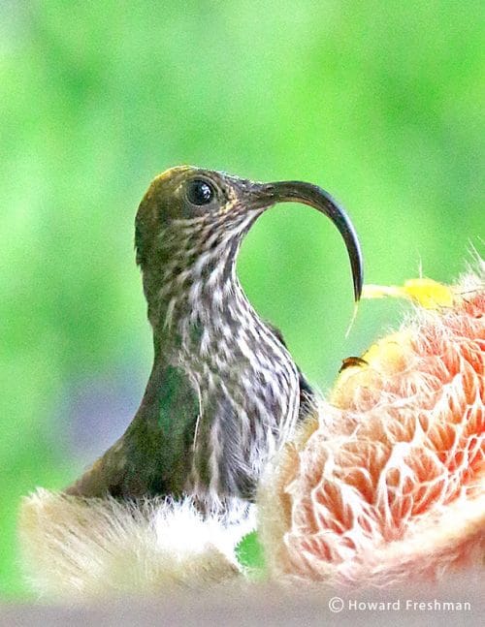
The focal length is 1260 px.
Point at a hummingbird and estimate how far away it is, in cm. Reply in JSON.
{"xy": [209, 346], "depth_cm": 22.5}
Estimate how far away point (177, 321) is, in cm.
22.5
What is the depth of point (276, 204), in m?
0.226
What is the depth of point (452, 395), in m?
0.219
